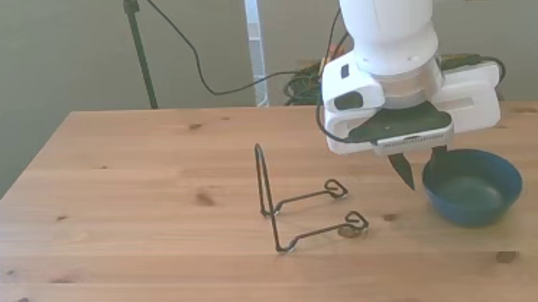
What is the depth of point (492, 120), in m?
0.637
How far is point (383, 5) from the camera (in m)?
0.505
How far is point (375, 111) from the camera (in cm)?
63.3
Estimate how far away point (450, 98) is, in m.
0.619
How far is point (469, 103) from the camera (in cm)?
62.3
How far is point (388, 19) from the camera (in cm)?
51.5
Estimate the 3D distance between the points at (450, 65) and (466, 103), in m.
0.050
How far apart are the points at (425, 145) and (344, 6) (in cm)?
22.2
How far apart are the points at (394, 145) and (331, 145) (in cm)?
7.5
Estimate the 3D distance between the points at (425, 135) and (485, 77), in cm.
9.5
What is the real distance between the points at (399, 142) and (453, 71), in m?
0.111
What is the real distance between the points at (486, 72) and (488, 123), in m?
0.063
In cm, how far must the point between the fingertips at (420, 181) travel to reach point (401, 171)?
4.4
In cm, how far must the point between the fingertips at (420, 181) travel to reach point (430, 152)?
6.7
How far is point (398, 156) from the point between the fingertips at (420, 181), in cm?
6.8
